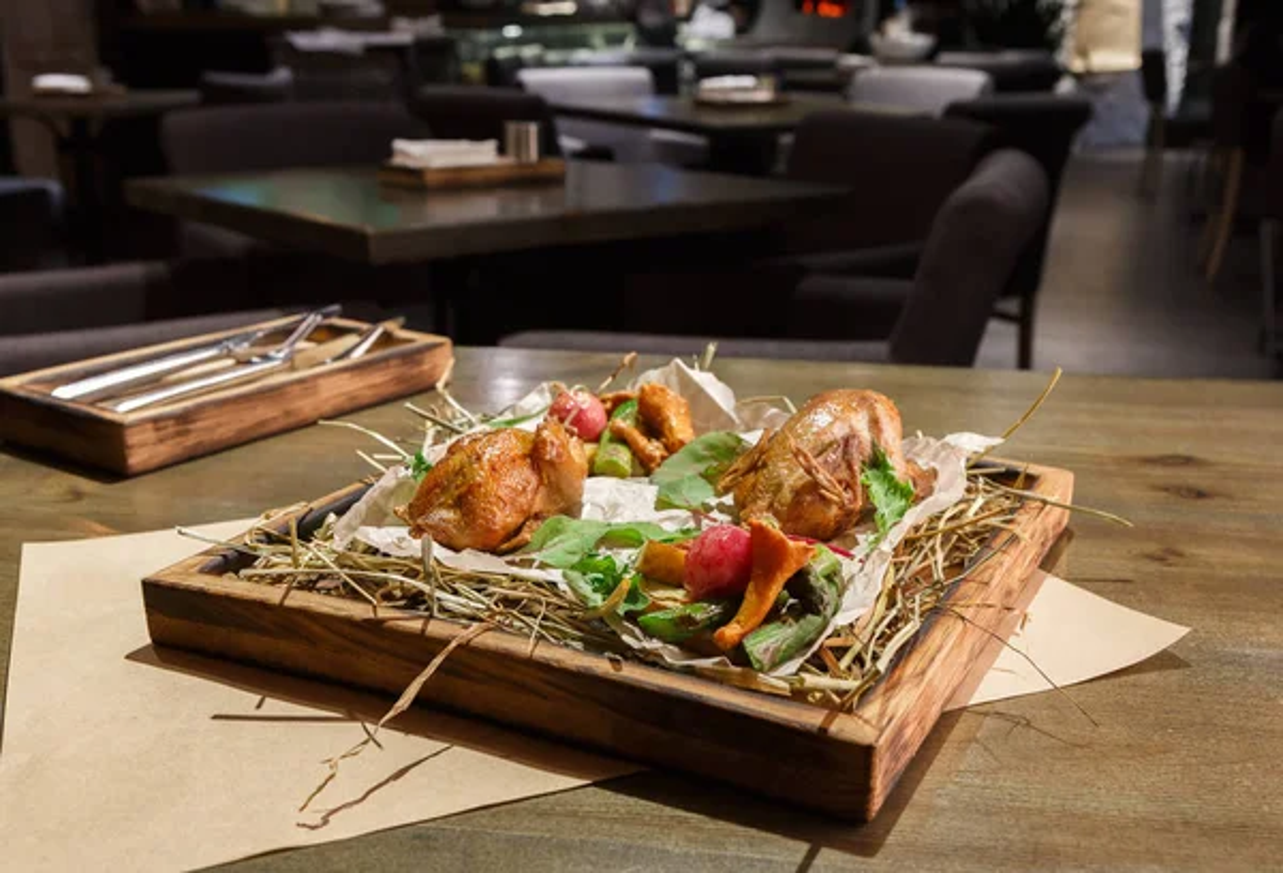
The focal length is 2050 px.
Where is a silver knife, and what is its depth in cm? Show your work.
Pixel: (169, 362)
Edges: (52, 394), (338, 309)
Size in pixels = √((338 - 52)² + (394 - 309)²) = 298 px
Real size ≈ 18.5 cm
Distance from the camera = focal length · real size / size in pixels = 2050 · 18.5 / 298 = 127.3 cm
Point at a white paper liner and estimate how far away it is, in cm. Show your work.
Pixel: (642, 508)
Edges: (334, 527), (956, 501)
Size in pixels = √((956 - 334)² + (527 - 501)²) = 623 px
Real size ≈ 30.8 cm
Distance from the camera = focal length · real size / size in pixels = 2050 · 30.8 / 623 = 101.3 cm
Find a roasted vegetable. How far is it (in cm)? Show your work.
Pixel: (807, 615)
Edges: (758, 668), (839, 561)
Size in pixels = √((839 - 758)² + (668 - 561)²) = 134 px
Real size ≈ 5.6 cm
Distance from the camera = focal length · real size / size in pixels = 2050 · 5.6 / 134 = 85.7 cm
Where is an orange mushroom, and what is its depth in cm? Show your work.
Pixel: (764, 580)
Edges: (728, 651), (783, 533)
Size in pixels = √((783 - 728)² + (651 - 533)²) = 130 px
Real size ≈ 5.4 cm
Distance from the camera = focal length · real size / size in pixels = 2050 · 5.4 / 130 = 85.2 cm
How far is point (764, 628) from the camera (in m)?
0.851
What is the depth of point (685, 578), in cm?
88.0
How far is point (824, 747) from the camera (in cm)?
79.3
